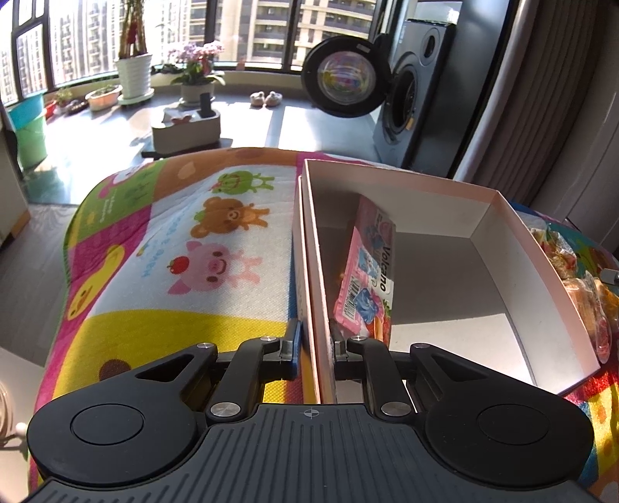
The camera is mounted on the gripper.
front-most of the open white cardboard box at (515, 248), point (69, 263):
the open white cardboard box at (515, 248)
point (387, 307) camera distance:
18.7 cm
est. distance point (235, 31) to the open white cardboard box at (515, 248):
257.1 cm
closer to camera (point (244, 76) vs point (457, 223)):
point (457, 223)
